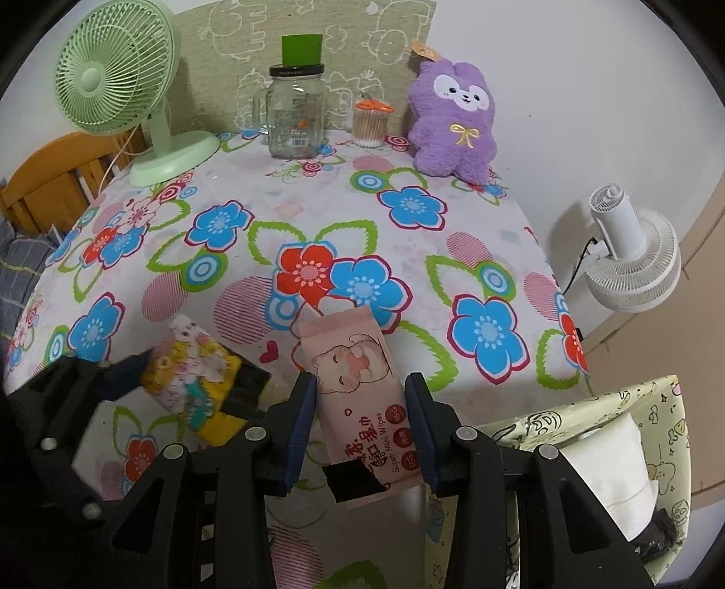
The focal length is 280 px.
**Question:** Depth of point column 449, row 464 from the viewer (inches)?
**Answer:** 2.7 inches

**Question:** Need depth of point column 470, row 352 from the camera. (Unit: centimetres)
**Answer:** 20.9 centimetres

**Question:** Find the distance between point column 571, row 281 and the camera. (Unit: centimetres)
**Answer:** 51.5 centimetres

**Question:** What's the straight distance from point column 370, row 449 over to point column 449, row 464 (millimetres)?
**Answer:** 43 millimetres

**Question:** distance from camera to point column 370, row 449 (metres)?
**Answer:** 0.104 metres

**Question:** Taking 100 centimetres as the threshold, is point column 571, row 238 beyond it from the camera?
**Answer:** no

